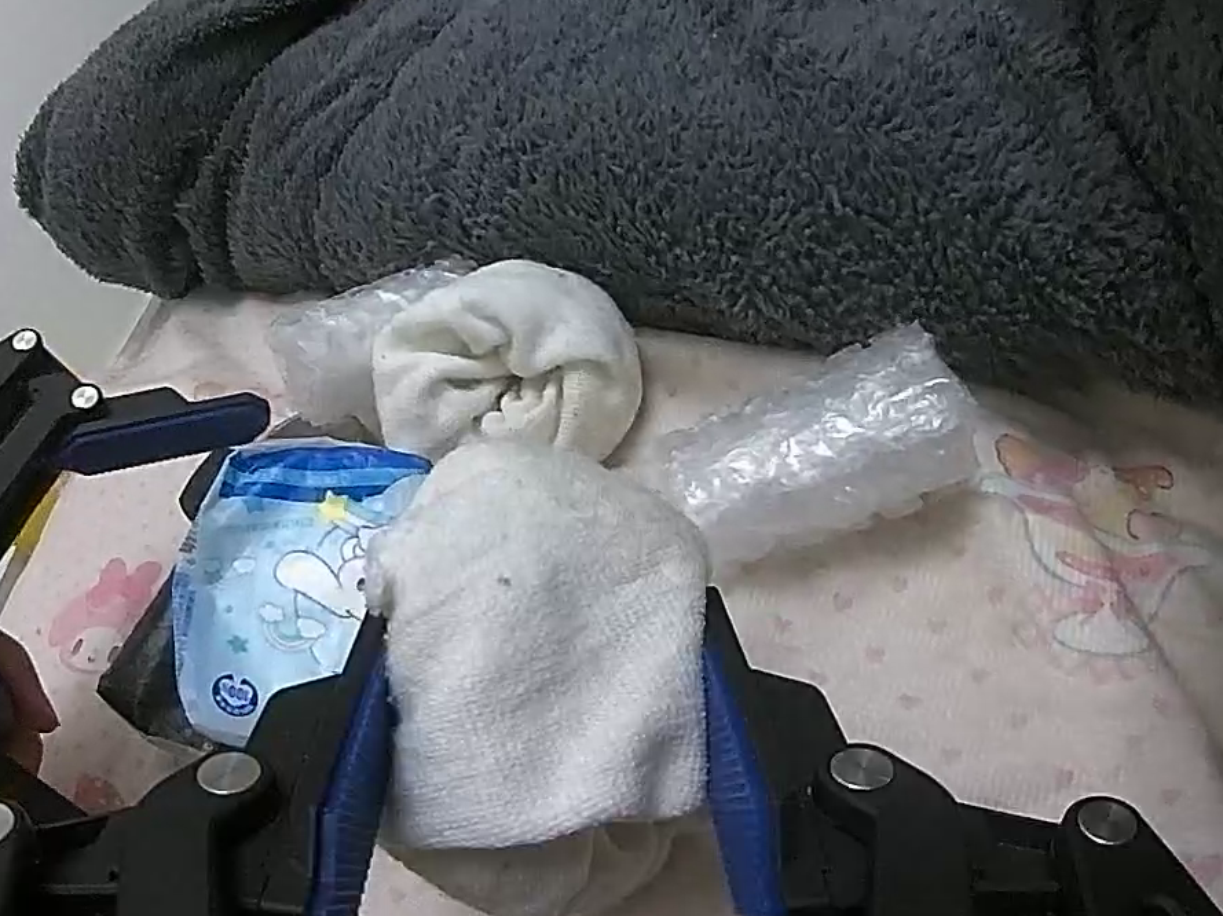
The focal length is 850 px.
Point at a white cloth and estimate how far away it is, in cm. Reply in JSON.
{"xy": [527, 354], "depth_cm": 20.8}
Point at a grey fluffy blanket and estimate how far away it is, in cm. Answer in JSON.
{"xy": [1168, 6], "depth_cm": 11.8}
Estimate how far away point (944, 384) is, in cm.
14.2
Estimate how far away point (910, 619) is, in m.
0.147
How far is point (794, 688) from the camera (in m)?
0.090
